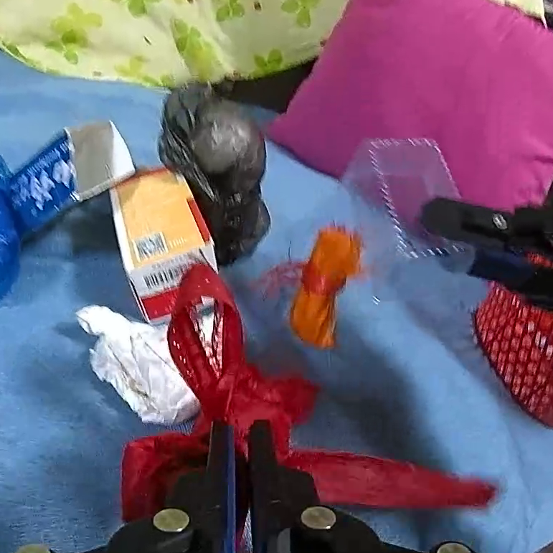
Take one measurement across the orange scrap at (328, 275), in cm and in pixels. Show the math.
Actual size: about 6.8 cm
Edge pixels: (305, 342), (345, 229)
Size in pixels = sqrt((345 - 305)^2 + (342 - 229)^2) = 120 px
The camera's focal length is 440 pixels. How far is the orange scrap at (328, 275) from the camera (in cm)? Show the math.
Depth = focal length * actual size / size in pixels = 440 * 6.8 / 120 = 24.9 cm
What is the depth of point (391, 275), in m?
0.195
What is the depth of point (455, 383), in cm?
31.5
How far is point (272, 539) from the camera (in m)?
0.074
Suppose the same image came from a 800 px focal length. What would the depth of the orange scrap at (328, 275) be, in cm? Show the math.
Depth = focal length * actual size / size in pixels = 800 * 6.8 / 120 = 45.3 cm
